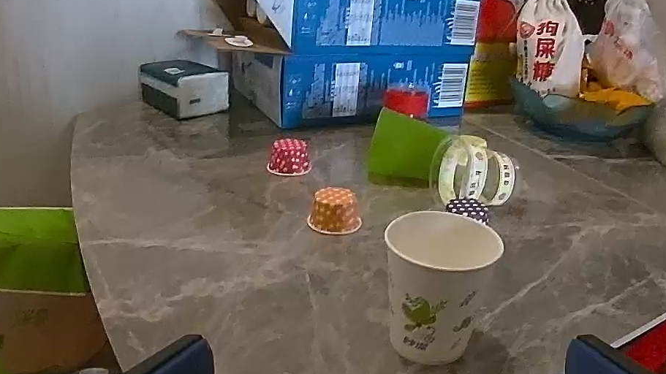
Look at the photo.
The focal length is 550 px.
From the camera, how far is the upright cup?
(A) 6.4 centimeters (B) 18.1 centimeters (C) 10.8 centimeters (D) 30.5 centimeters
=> D
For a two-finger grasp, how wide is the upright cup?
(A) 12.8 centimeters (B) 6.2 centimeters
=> B
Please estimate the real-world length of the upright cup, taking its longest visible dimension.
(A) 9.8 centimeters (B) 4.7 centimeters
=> A
